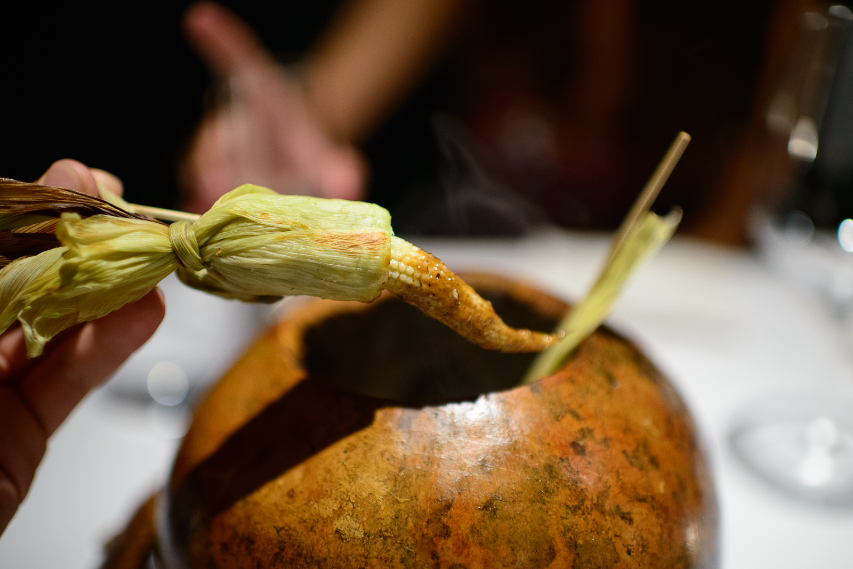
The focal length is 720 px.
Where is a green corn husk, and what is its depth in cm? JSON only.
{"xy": [605, 290], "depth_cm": 27.6}
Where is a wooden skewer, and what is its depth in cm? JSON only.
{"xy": [651, 190], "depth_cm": 26.6}
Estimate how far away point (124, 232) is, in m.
0.213
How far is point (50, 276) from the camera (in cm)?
21.0
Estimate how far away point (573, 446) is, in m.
0.238
